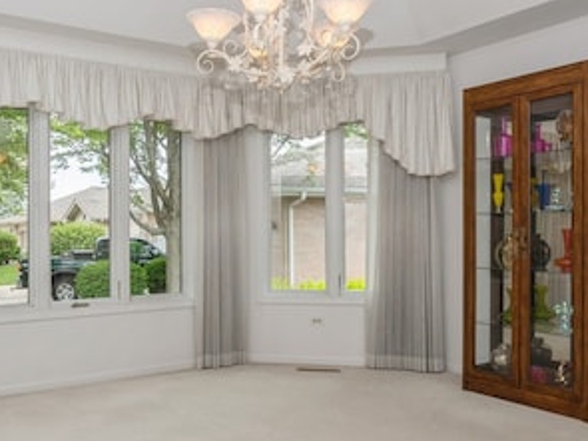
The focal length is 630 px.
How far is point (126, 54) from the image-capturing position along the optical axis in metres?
4.88

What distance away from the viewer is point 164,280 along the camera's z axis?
209 inches

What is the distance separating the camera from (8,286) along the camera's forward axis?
4470 millimetres

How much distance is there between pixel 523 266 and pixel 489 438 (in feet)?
4.16

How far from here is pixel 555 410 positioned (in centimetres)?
419

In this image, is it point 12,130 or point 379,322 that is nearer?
point 12,130

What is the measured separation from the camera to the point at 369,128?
17.5 feet

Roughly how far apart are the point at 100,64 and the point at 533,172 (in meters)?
3.18

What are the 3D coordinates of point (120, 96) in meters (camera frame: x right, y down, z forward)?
(-1.35, -0.95, 4.79)

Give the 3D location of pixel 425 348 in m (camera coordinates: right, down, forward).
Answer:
(1.05, 1.05, 5.32)

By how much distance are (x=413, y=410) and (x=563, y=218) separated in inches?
61.5

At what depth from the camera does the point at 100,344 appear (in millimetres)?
4792

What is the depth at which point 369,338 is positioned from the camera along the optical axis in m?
5.44

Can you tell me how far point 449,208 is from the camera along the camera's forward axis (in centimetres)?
545

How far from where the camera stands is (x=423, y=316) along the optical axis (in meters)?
5.33

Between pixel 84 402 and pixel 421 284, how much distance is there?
2824 mm

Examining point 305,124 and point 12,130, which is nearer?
point 12,130

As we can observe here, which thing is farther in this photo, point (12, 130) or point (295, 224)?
point (295, 224)

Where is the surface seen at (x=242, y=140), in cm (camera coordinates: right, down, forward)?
(-47, -68, 549)

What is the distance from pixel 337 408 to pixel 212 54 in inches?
98.8

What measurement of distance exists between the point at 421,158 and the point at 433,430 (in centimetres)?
225
